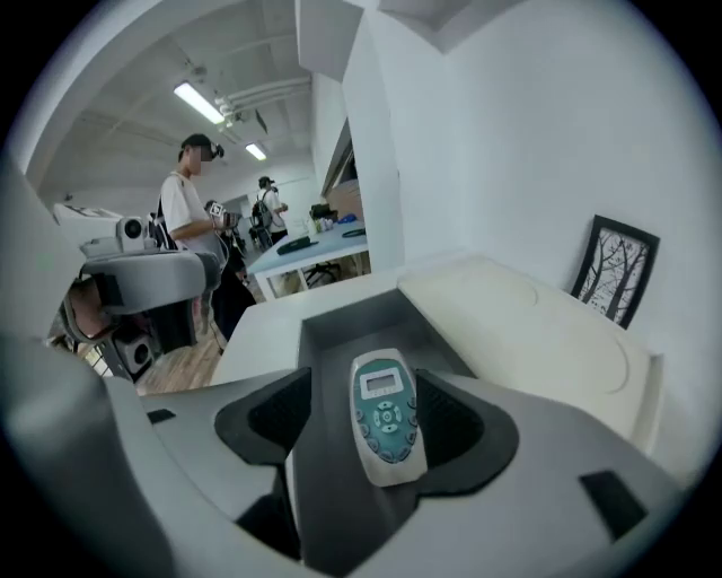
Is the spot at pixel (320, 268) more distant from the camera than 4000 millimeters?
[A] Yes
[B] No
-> B
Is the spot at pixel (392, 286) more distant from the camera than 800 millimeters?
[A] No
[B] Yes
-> A
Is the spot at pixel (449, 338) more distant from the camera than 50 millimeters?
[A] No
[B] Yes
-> B
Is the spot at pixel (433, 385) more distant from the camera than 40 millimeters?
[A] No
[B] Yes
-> B
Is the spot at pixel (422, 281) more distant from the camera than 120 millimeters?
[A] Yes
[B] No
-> A
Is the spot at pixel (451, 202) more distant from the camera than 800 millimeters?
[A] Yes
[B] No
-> B
